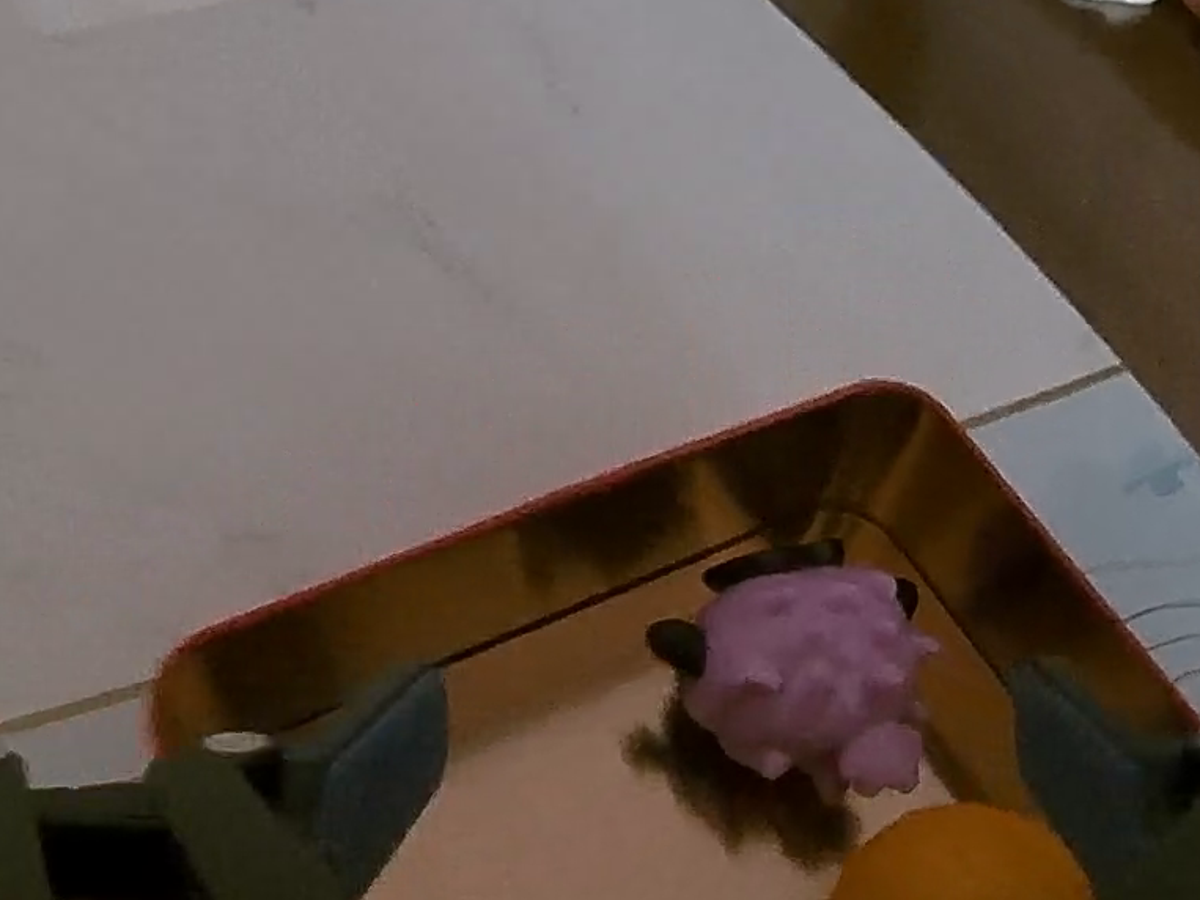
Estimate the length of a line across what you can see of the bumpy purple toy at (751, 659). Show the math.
Actual size ≈ 5.6 cm
Edges: (651, 645), (913, 682)
Size in the image = sqrt((913 - 651)^2 + (682 - 645)^2) = 265 px
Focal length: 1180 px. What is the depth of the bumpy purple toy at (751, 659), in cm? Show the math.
Distance from the camera = focal length * actual size / size in the image = 1180 * 5.6 / 265 = 24.9 cm
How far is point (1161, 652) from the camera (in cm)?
30.7
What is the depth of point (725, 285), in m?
0.38
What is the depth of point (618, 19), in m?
0.47
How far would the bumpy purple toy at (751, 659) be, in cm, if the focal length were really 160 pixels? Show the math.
Distance from the camera = focal length * actual size / size in the image = 160 * 5.6 / 265 = 3.4 cm
